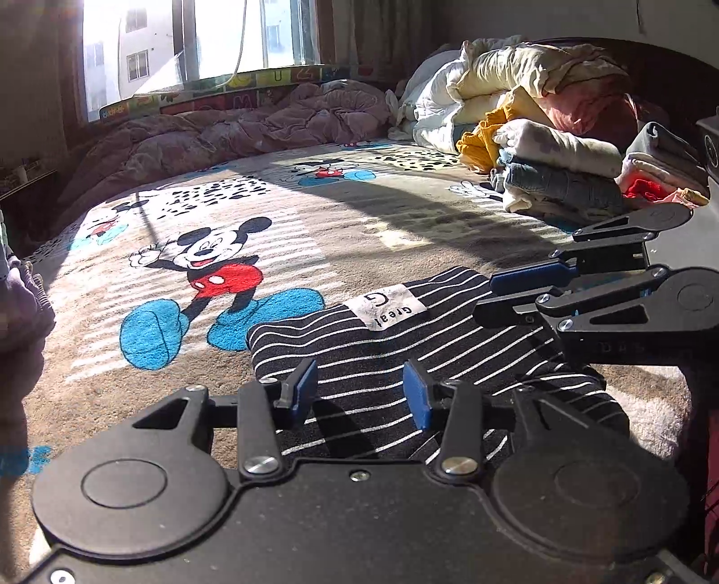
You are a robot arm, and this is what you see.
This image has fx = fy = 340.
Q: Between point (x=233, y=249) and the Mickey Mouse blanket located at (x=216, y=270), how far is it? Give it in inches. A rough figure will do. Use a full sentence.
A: The distance separating the Mickey Mouse blanket located at (x=216, y=270) and point (x=233, y=249) is roughly 2 inches.
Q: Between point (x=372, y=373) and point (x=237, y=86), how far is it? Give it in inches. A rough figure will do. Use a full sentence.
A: The distance separating point (x=237, y=86) and point (x=372, y=373) is roughly 70 inches.
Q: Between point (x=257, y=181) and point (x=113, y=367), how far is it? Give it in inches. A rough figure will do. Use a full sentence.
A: The distance separating point (x=113, y=367) and point (x=257, y=181) is roughly 28 inches.
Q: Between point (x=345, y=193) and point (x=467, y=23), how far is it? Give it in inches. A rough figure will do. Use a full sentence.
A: The distance separating point (x=467, y=23) and point (x=345, y=193) is roughly 68 inches.
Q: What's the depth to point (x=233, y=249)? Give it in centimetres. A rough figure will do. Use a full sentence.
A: The range from the camera to point (x=233, y=249) is 44 centimetres.
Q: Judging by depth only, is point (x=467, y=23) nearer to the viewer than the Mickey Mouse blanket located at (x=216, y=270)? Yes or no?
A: No.
